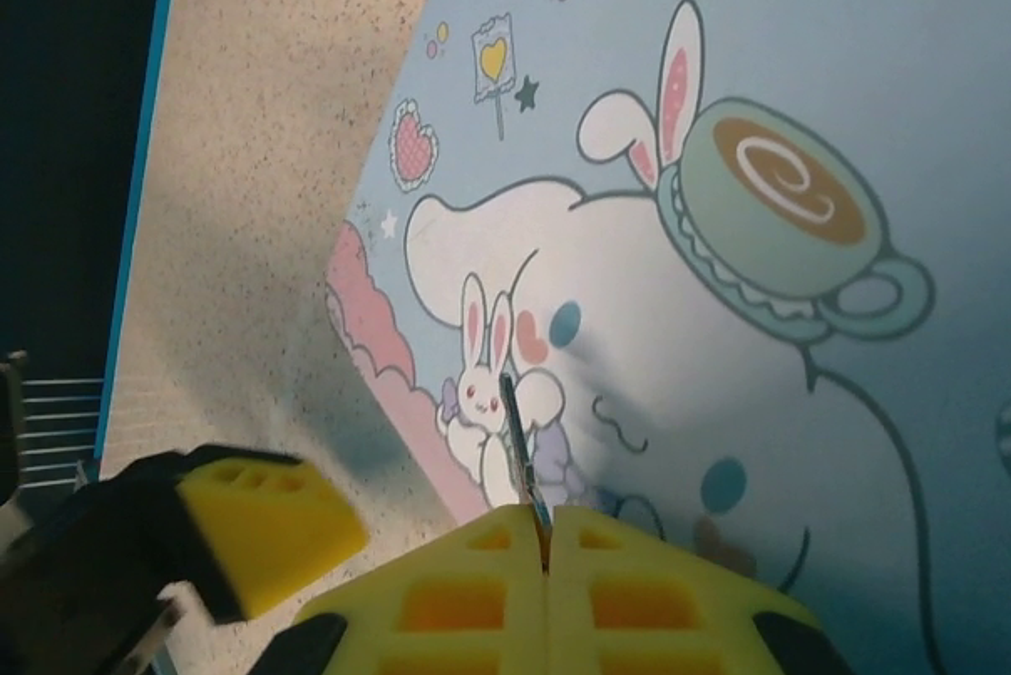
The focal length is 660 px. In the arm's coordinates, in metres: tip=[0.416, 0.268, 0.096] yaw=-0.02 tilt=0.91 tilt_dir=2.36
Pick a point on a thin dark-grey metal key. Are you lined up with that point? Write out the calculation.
Thin dark-grey metal key: pixel (516, 441)
Going straight down, the gripper lands at: (581, 532)
Offset right in the image ≈ -0.007 m
Offset up in the image ≈ 0.013 m
Image right, in the arm's axes = (cos(yaw), sin(yaw)) = (cos(-0.02), sin(-0.02)) = (1.000, -0.020)
Image up, in the arm's axes = (-sin(yaw), cos(yaw)) = (0.020, 1.000)
Move = offset right × image right + offset up × image up = -0.007 × (1.000, -0.020) + 0.013 × (0.020, 1.000) = (-0.007, 0.013) m
Goal = tip + move = (0.416, 0.268) + (-0.007, 0.013) = (0.409, 0.281) m
Length of the move = √((-0.007)² + 0.013²) = 0.015 m
Lined up (within 0.02 m)? 0.015 < 0.02, so yes
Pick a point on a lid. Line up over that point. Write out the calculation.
Lid: pixel (754, 141)
Going straight down, the gripper lands at: (581, 532)
Offset right in the image ≈ 0.031 m
Offset up in the image ≈ 0.052 m
Image right, in the arm's axes = (cos(yaw), sin(yaw)) = (cos(-0.02), sin(-0.02)) = (1.000, -0.020)
Image up, in the arm's axes = (-sin(yaw), cos(yaw)) = (0.020, 1.000)
Move = offset right × image right + offset up × image up = 0.031 × (1.000, -0.020) + 0.052 × (0.020, 1.000) = (0.032, 0.051) m
Goal = tip + move = (0.416, 0.268) + (0.032, 0.051) = (0.448, 0.319) m
Length of the move = √(0.032² + 0.051²) = 0.060 m
Lined up to begin with (within 0.02 m)? 0.060 ≥ 0.02, so no
